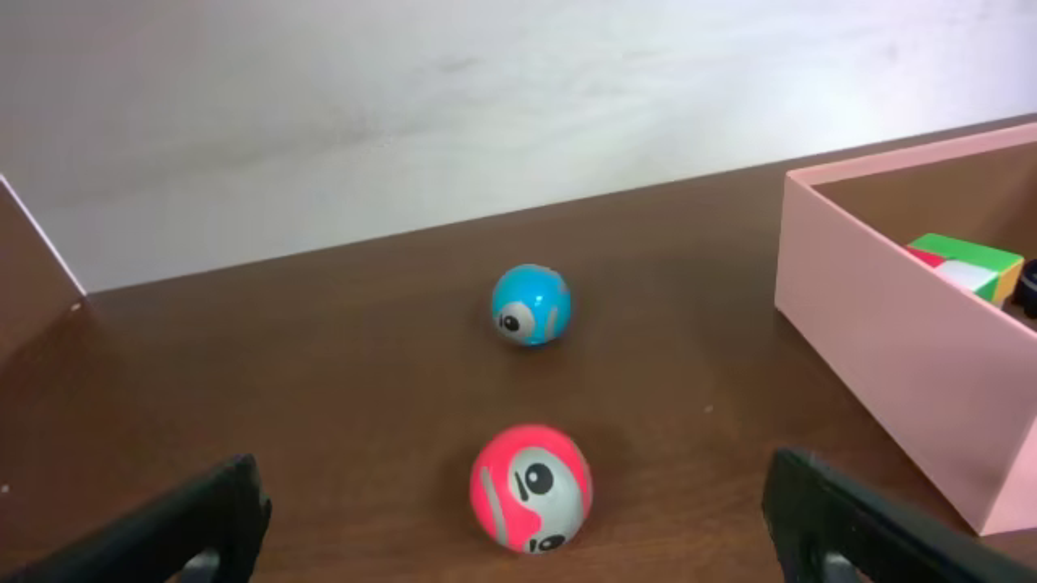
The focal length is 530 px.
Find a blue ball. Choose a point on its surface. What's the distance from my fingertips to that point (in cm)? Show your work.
Where the fingertips would meet: at (515, 478), depth ≈ 9.5 cm
Blue ball: at (530, 306), depth ≈ 36.5 cm
Forward = object depth - fingertip depth = 36.5 - 9.5 = 27.0 cm
Right of the fingertips ≈ 0.8 cm
Down from the fingertips ≈ -2.4 cm
Straight-line distance = sqrt(forward^2 + right^2 + down^2) = sqrt(27.0^2 + 0.8^2 + (-2.4)^2) = 27.1 cm
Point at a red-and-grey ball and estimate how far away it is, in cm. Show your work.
Position in the image: (530, 491)
Opposite edges: (487, 445), (574, 532)
Span in the image = sqrt((574 - 487)^2 + (532 - 445)^2) = 123 px
Physical span ≈ 5.4 cm
Distance = focal length * physical span / span in the image = 530 * 5.4 / 123 = 23.3 cm
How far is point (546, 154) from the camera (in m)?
0.59
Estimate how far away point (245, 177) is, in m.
0.59
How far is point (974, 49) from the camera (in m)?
0.55
